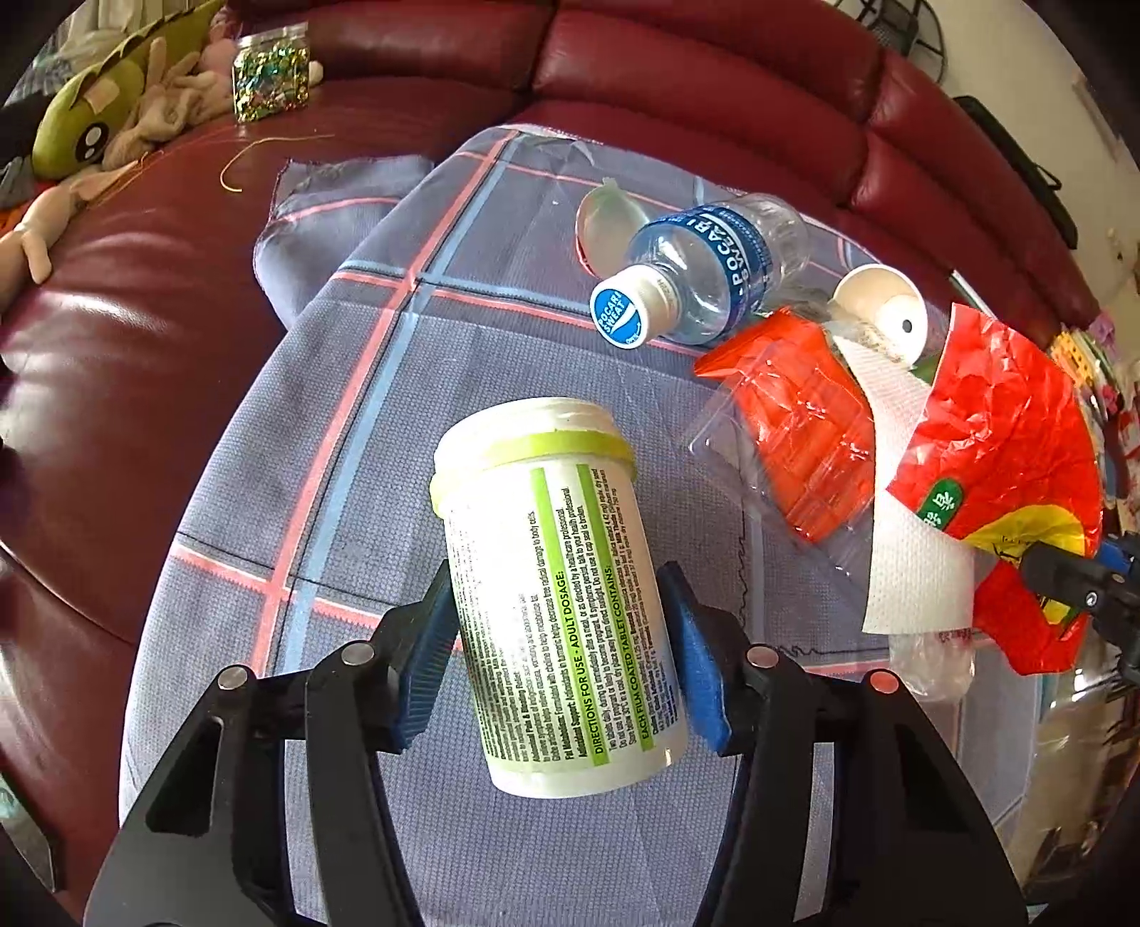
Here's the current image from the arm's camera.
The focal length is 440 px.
(1) For a 21 mm opening, is the white pill bottle narrow enough?
Solution: Nope.
(2) What is the distance between the camera and the white pill bottle? (Unit: mm) Leave out the unit.
Solution: 78
(3) Which has the larger distance to the camera, the plaid cloth at <457, 310> or the white tissue at <920, 590>?
Solution: plaid cloth
(4) What's the spatial distance between the blue label at <615, 316> and the white pill bottle at <579, 709>? (Unit: mm) Leave out the unit.
Solution: 141
